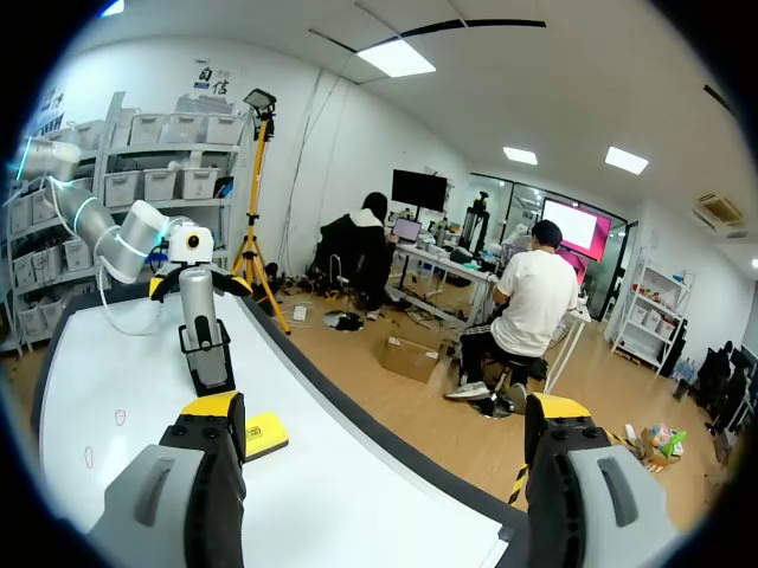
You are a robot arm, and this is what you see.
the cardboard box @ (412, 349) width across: 0.355 meters
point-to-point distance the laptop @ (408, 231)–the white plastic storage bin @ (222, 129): 1.856 meters
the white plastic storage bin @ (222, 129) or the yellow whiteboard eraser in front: the yellow whiteboard eraser
